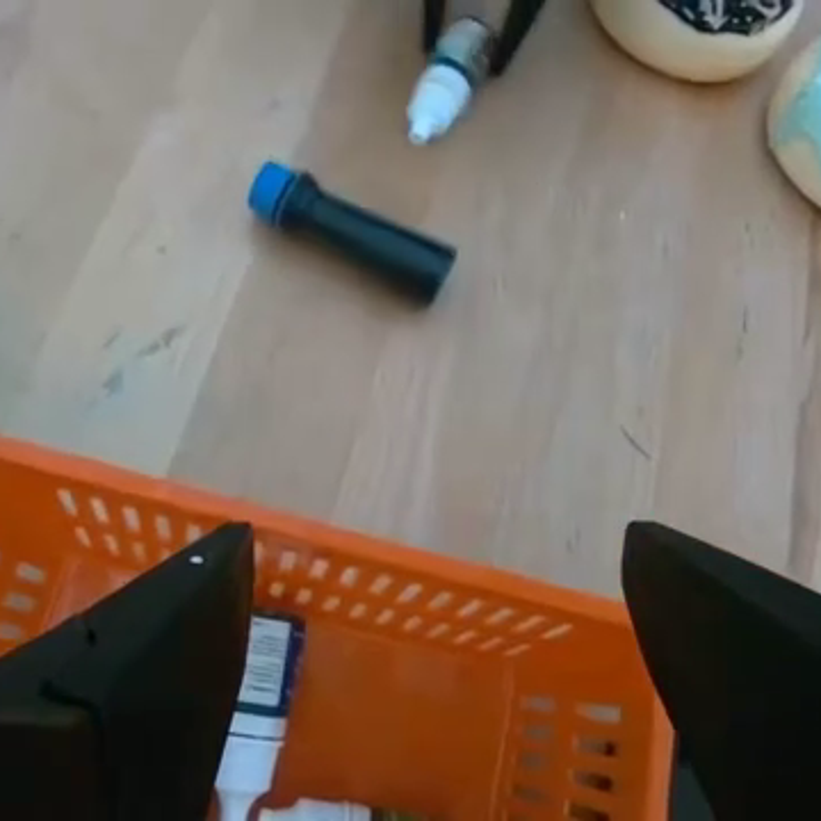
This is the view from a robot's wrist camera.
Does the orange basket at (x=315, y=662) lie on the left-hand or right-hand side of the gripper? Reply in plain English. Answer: To line up with the orange basket at (x=315, y=662), the gripper must shift left.
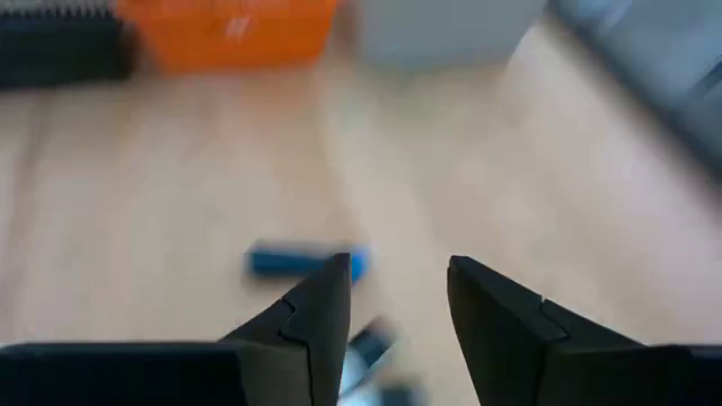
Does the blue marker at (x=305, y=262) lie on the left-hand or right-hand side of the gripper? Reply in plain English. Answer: To line up with the blue marker at (x=305, y=262), the gripper must shift left.
